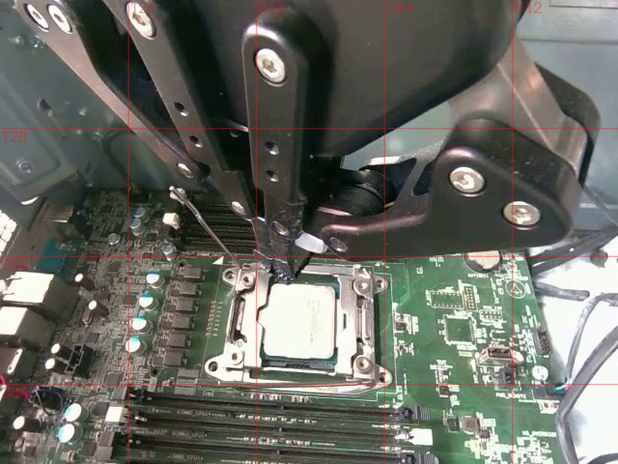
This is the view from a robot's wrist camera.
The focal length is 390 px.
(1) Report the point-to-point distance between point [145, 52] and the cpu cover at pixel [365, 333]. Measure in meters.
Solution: It comes to 0.181 metres.
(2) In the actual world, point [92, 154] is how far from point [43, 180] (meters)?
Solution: Roughly 0.033 metres.
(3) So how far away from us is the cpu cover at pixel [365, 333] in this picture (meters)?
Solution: Somewhere near 0.215 metres.
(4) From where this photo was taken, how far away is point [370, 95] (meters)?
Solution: 0.068 metres.
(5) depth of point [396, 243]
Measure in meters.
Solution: Somewhere near 0.097 metres.
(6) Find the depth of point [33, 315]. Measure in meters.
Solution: Estimated at 0.203 metres.
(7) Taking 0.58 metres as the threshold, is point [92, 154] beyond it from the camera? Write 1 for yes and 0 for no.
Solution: 0
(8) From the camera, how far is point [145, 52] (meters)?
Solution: Around 0.070 metres.
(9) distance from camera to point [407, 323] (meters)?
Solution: About 0.226 metres.
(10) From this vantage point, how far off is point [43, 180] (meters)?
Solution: Around 0.212 metres.
